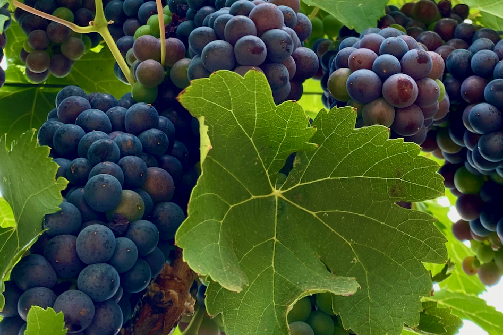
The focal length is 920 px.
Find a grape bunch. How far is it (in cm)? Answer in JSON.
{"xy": [102, 218], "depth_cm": 36.8}
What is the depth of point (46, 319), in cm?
33.4
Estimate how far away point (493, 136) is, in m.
0.42
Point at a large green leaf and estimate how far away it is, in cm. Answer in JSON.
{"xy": [304, 216], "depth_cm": 38.5}
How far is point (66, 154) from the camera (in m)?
0.38
